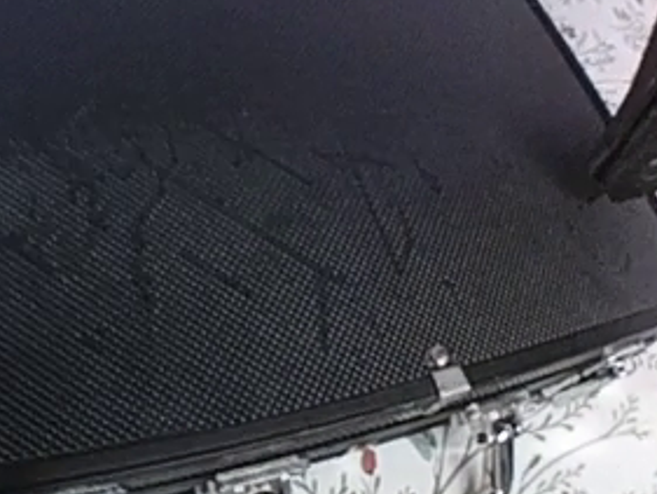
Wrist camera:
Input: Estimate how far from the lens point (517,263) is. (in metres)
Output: 0.260
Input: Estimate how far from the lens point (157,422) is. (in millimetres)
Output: 181
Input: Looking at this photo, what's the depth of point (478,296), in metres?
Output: 0.245
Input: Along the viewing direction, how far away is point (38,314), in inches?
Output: 7.1
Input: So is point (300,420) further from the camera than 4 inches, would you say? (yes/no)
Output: yes
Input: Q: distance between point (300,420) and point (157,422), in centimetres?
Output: 3.7
